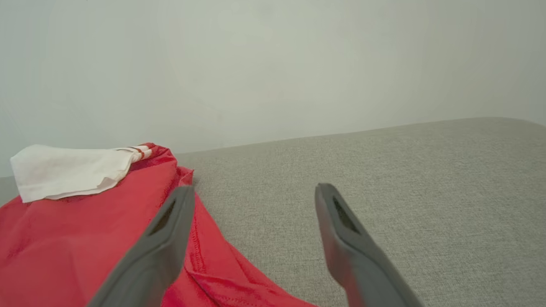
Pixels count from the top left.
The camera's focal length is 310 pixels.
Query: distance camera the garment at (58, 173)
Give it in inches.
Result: 13.0 in.
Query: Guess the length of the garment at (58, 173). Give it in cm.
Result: 12.8 cm.
